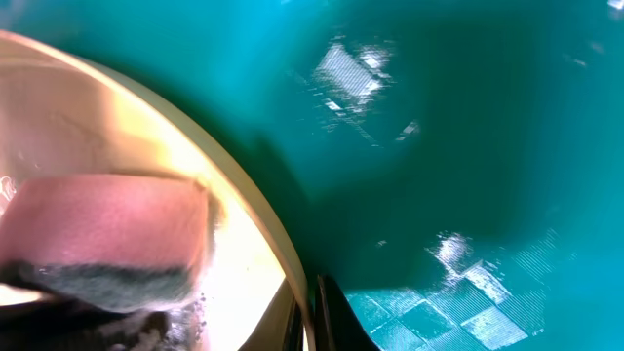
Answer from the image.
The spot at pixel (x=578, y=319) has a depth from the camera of 3.2 inches.
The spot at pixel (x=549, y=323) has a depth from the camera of 3.3 inches.
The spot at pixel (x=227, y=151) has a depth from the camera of 3.5 inches.
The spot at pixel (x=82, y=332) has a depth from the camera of 3.2 inches.
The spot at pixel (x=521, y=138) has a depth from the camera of 2.7 inches.
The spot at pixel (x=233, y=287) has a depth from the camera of 3.9 inches.
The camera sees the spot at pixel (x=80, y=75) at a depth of 3.5 inches.
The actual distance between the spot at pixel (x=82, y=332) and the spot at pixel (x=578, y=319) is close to 5.0 inches.
